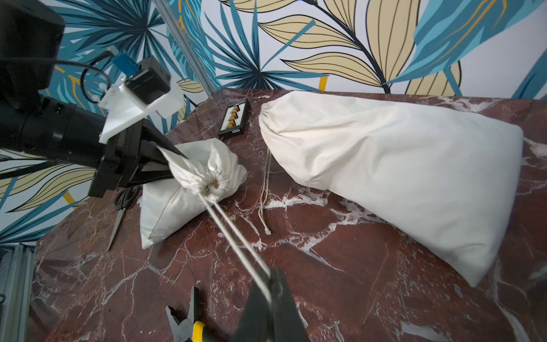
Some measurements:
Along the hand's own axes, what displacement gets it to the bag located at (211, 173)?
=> 84 mm left, 41 mm down and 178 mm forward
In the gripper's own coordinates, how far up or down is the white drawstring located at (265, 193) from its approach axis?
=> 99 mm down
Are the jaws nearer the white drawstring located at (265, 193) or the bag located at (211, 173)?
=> the bag
